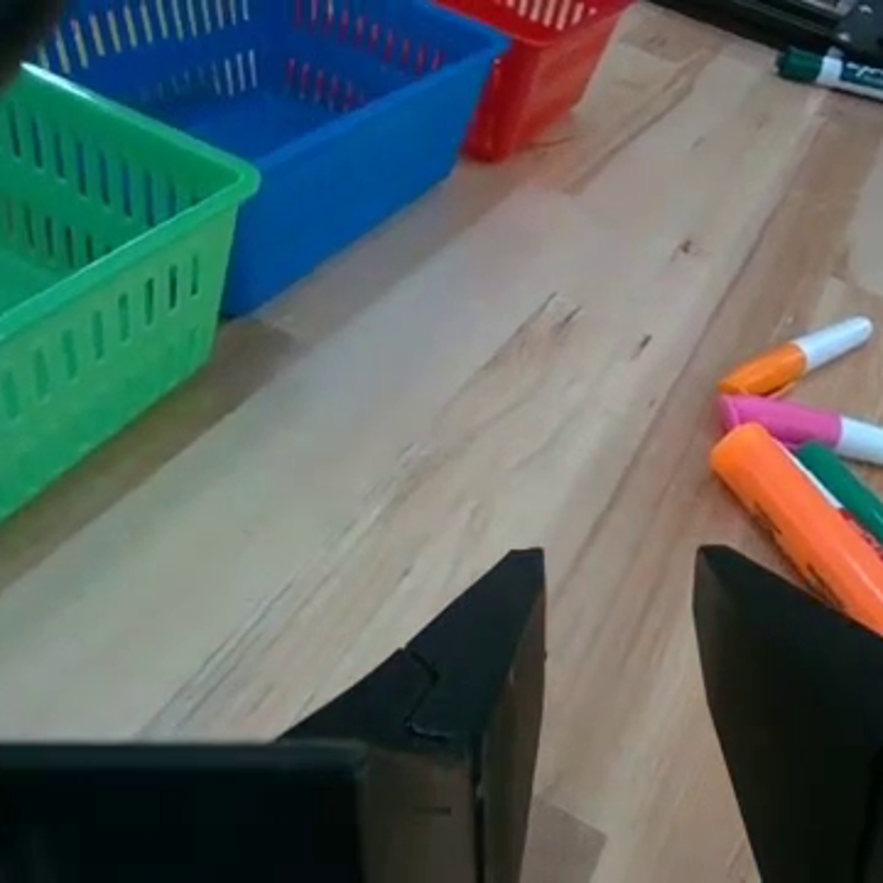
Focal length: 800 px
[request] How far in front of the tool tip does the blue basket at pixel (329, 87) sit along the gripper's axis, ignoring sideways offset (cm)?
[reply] Something like 25.4 centimetres.
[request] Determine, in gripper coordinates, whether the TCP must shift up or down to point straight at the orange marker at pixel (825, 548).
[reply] Move the gripper down.
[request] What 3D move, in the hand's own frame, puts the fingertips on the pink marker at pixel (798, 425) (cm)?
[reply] The fingertips will meet the pink marker at pixel (798, 425) after a gripper-frame move of 6.3 centimetres to the right, 2.0 centimetres down and 13.3 centimetres forward.
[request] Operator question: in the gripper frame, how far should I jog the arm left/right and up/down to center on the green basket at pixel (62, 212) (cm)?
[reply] Shift 13.8 centimetres to the left and 4.3 centimetres up.
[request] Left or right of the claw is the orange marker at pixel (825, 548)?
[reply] Right, that's it.
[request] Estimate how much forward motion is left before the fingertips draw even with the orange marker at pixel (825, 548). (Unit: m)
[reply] Roughly 0.085 metres.
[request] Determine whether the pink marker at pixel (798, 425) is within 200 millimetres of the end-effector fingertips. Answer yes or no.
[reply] Yes.
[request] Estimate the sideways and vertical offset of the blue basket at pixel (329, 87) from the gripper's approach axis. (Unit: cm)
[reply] To center the blue basket at pixel (329, 87) on the tool axis, the gripper moves 10.2 centimetres to the left and 8.4 centimetres up.
